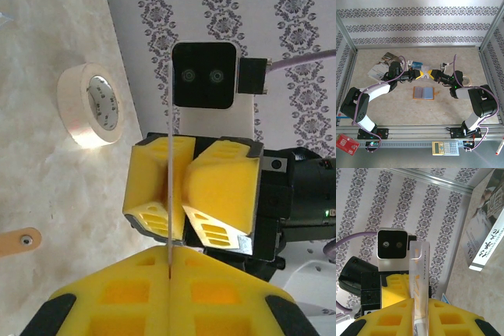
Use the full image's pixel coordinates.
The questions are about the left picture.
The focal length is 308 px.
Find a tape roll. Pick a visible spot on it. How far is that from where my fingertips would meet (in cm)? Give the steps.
Where the fingertips would meet: pixel (169, 263), depth ≈ 9.4 cm
Tape roll: pixel (79, 110), depth ≈ 38.7 cm
Forward = object depth - fingertip depth = 38.7 - 9.4 = 29.3 cm
Right of the fingertips ≈ -11.2 cm
Down from the fingertips ≈ -8.6 cm
Total distance = √(forward² + right² + down²) = √(29.3² + (-11.2)² + (-8.6)²) = 32.5 cm
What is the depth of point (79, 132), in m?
0.40
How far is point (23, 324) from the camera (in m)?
0.29
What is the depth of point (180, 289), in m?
0.07
